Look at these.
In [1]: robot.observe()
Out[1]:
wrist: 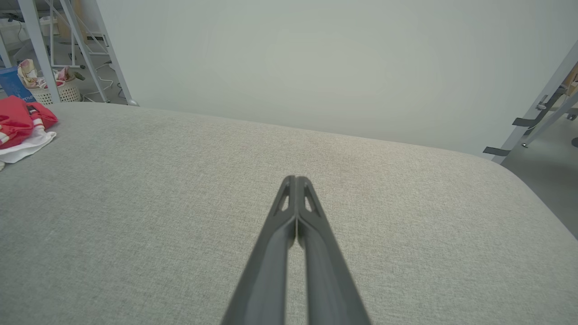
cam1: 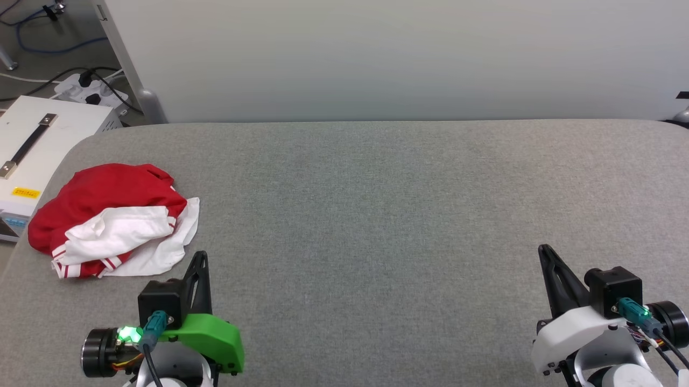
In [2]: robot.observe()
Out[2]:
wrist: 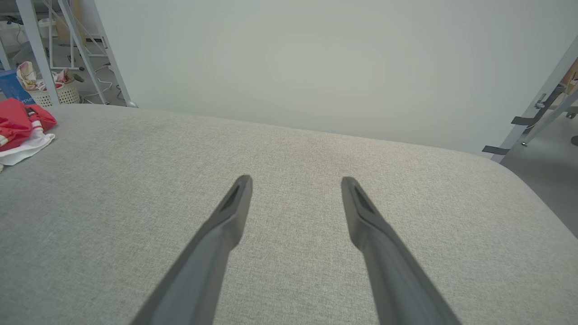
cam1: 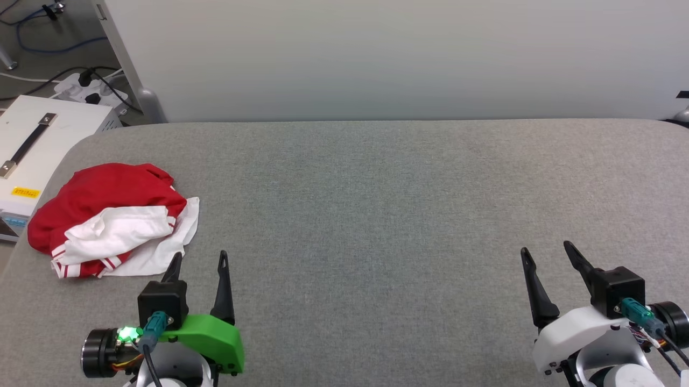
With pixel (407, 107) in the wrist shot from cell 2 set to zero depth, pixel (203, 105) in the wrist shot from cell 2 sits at 151 mm.
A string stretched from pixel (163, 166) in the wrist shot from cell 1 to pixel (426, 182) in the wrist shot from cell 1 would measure 399 mm.
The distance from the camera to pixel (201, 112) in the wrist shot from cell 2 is 741 mm.
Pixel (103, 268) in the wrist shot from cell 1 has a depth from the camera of 209 mm.
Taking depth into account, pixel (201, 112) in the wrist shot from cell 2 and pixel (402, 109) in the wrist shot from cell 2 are 612 mm apart.
